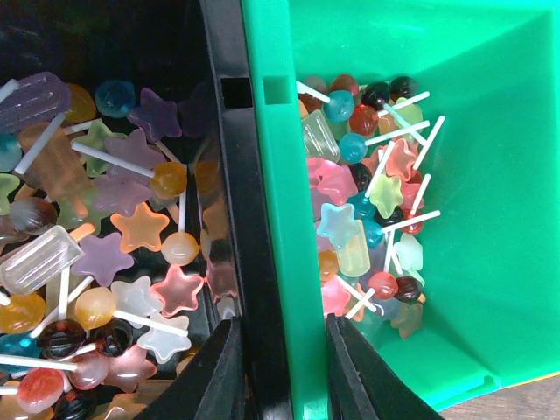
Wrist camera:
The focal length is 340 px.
What is the depth value of the green plastic bin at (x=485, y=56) (millimetres)?
I'd estimate 148 millimetres.
Relative to my fingertips, how far to the side is the green plastic bin (millimetres)?
Approximately 87 millimetres right.
In the image seen by the wrist camera, must the arm shift upward or downward to aim at the green plastic bin?
Looks like up.
